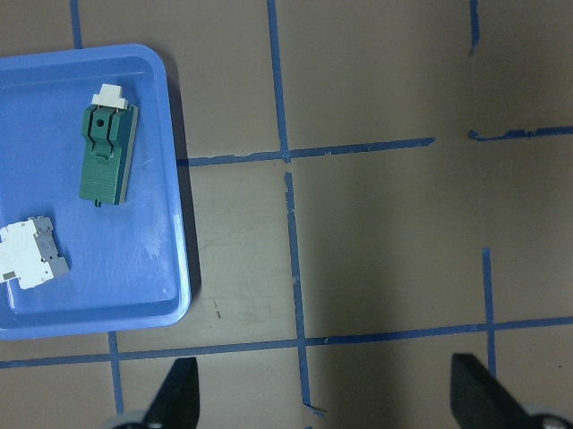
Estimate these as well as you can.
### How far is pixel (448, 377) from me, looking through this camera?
534 mm or so.

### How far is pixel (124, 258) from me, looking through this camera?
524 mm or so.

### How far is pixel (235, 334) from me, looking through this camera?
532 mm or so.

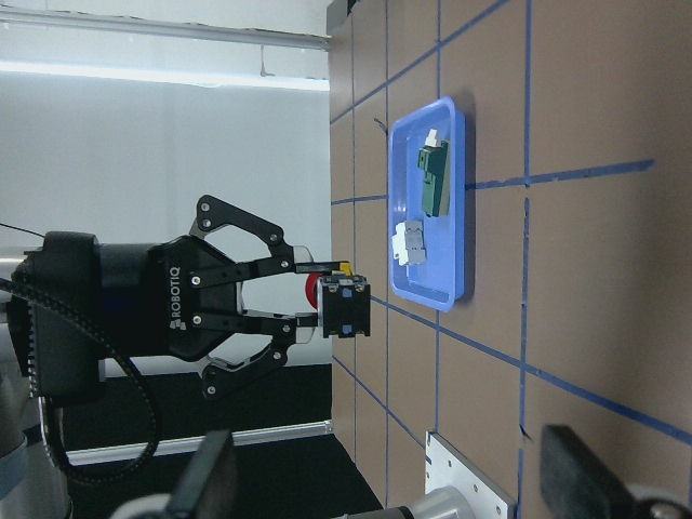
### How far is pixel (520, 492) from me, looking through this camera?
665 mm or so.

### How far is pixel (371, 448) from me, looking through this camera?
1240 mm or so.

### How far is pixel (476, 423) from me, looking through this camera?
769 mm or so.

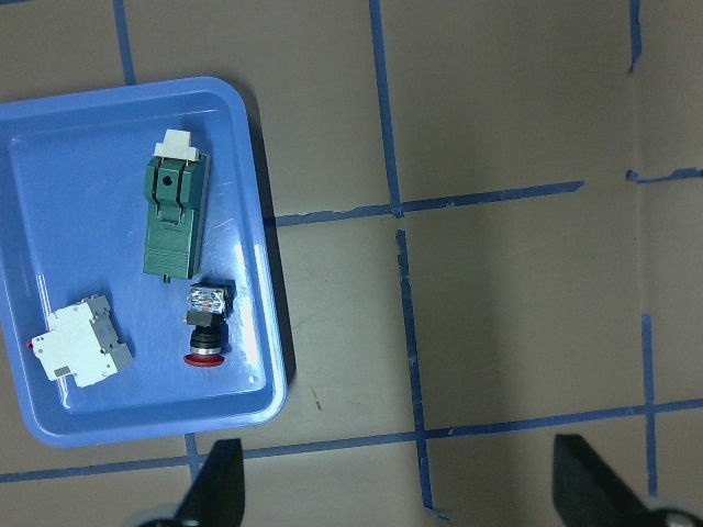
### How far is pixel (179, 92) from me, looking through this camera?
463 mm or so.

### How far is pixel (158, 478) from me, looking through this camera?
541 mm or so.

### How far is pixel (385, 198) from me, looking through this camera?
506 mm or so.

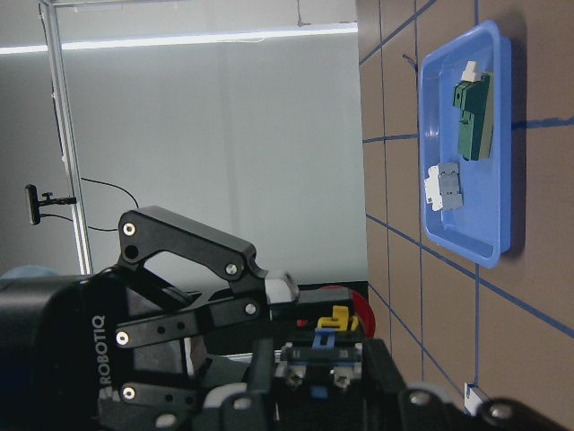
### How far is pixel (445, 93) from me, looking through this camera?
735 mm or so.

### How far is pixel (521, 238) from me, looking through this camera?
553 mm or so.

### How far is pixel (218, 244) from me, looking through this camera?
183 mm or so.

